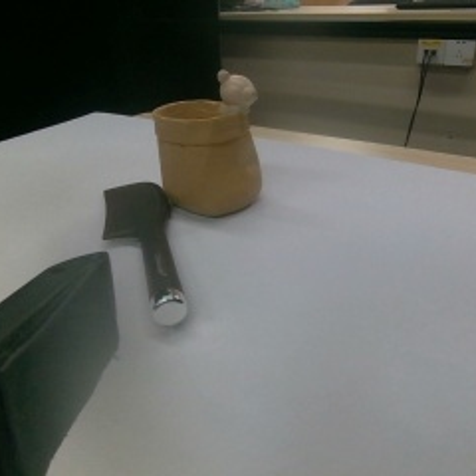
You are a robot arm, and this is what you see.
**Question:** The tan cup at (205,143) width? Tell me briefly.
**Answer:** Maybe 74 millimeters.

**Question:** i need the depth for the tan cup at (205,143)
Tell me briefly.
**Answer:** I'd say 319 millimeters.

